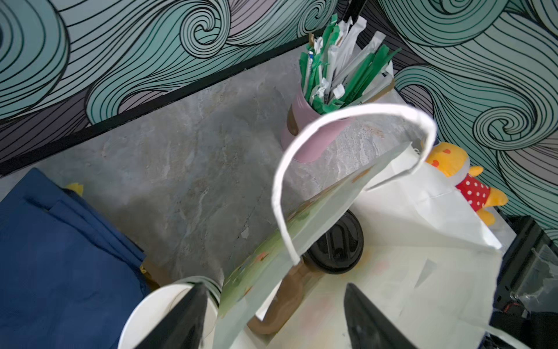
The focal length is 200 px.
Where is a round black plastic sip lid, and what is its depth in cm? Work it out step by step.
Location: (336, 252)
Edges: (319, 269), (361, 228)
Apparent span = √((361 - 319)² + (269 - 228)²) = 59 px
Actual span ≈ 7.5 cm
Distance from the camera = focal length × actual span / apparent span = 200 × 7.5 / 59 = 25.4 cm
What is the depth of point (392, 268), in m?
0.225
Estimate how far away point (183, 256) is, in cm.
34.8
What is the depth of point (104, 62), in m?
0.335
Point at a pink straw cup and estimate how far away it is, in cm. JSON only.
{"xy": [301, 117], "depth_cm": 32.6}
